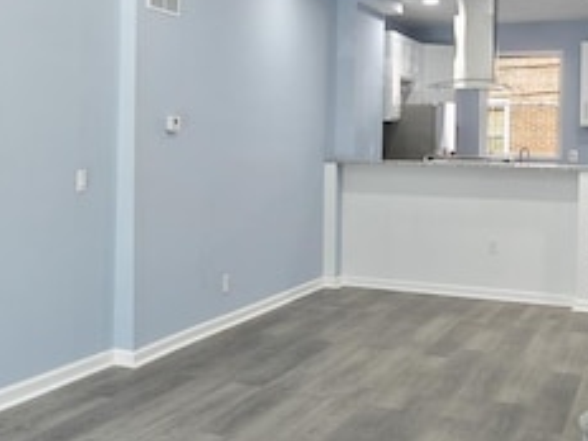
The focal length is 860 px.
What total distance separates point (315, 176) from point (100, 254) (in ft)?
10.1

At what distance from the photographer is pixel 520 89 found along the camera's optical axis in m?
10.2

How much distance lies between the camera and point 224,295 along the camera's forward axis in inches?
230

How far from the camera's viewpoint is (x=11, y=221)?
152 inches

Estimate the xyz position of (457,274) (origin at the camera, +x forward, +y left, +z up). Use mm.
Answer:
(7425, -1287, -421)

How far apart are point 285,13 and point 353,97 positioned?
4.41ft

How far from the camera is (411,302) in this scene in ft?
23.1

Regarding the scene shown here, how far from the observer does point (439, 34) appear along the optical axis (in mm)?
10502

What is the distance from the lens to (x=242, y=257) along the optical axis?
6.06 meters

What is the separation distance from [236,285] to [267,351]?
0.79 m

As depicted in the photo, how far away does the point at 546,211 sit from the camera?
281 inches

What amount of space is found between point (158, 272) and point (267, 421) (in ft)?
4.31

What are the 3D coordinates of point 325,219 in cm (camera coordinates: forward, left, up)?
(758, -24, 2)

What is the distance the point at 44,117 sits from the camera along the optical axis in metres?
4.04

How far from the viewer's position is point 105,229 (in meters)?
4.60

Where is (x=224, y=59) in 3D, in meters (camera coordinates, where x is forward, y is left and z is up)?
(5.63, 0.47, 1.06)

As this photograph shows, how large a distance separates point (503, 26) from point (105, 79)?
21.6ft

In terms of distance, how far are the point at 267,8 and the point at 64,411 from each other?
345 cm
